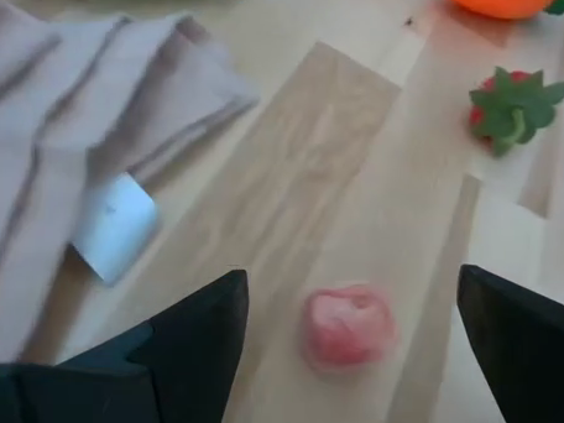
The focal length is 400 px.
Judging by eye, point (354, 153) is 0.17 metres from the camera.
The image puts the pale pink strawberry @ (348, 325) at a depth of 0.11 metres.
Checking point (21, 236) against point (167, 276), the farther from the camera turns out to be point (167, 276).
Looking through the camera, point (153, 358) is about 0.06 metres away.
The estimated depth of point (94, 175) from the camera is 0.12 metres.
